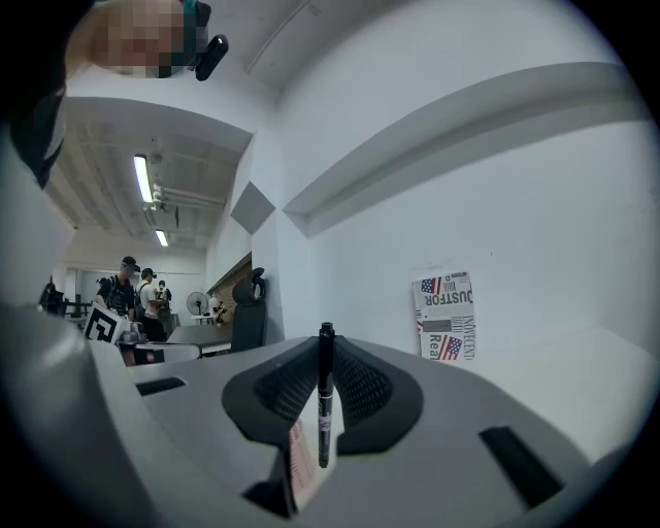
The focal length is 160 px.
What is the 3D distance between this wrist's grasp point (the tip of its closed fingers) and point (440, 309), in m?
0.448

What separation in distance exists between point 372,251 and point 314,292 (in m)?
0.394

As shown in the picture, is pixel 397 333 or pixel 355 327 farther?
pixel 355 327

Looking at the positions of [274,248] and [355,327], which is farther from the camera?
[274,248]

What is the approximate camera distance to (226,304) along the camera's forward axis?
2.324 metres

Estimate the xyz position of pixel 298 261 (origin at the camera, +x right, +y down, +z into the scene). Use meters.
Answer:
(-0.169, 0.007, 0.803)

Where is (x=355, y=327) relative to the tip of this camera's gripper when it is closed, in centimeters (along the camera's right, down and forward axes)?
(11.1, 23.3, 52.0)

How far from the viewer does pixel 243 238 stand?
1.409 metres

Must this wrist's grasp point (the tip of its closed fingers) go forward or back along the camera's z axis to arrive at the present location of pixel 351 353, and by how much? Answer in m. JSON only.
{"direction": "back", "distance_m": 0.023}

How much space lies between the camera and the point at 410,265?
492mm

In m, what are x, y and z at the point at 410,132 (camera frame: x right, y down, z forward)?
(0.272, -0.433, 0.407)

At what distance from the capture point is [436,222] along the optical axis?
0.439m

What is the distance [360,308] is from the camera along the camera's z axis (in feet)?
2.022

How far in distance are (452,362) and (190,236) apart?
19.172ft

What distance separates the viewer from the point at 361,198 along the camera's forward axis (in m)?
0.646

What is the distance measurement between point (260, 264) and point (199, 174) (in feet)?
8.970

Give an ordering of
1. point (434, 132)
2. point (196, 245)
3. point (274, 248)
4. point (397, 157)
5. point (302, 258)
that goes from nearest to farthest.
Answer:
point (434, 132)
point (397, 157)
point (274, 248)
point (302, 258)
point (196, 245)

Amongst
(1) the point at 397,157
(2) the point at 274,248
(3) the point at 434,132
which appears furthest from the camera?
(2) the point at 274,248

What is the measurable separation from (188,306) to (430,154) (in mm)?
5704

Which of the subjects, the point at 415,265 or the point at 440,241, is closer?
the point at 440,241

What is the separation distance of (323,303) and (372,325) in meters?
0.281

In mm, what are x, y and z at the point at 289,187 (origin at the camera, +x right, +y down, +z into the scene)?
(-218, -383, 761)

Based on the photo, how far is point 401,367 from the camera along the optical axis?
0.065 m

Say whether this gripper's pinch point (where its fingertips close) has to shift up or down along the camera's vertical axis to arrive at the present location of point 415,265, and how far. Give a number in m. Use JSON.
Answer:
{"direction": "up", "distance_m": 0.035}

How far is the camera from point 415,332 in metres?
0.459

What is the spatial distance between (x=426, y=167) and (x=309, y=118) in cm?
70.1

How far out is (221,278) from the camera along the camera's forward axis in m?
2.273
